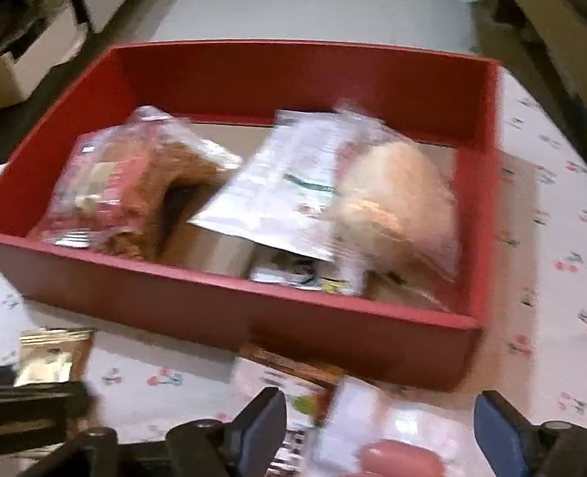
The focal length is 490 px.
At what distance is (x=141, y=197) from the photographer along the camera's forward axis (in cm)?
25.3

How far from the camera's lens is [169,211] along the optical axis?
290 mm

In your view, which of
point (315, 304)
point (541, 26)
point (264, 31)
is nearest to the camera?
point (315, 304)

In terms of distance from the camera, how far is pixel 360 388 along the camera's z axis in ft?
0.674

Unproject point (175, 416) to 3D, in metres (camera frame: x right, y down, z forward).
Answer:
(-0.062, 0.087, 0.232)

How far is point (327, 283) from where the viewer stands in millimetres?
244

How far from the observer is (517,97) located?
35.6 cm

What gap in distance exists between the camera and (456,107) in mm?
301

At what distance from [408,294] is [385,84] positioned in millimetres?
149

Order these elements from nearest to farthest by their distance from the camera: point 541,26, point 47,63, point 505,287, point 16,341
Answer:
point 505,287, point 16,341, point 541,26, point 47,63

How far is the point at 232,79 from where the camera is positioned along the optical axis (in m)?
0.341

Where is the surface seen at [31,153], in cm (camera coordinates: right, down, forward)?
(-17.5, -5.9, 29.1)

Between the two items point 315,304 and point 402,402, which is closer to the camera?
point 315,304

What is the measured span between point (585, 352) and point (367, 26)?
979mm

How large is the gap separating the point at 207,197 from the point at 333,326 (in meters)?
0.158

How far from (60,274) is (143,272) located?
0.070m

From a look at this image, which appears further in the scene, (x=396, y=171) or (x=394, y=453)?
(x=396, y=171)

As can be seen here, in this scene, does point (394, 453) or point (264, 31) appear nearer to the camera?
point (394, 453)

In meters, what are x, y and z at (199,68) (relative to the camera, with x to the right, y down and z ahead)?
(-0.071, -0.124, 0.341)

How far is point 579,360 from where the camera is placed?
216mm

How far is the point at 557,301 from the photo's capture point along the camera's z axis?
239 millimetres

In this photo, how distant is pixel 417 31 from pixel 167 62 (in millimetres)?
812

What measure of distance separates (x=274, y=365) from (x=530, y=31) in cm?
71.0
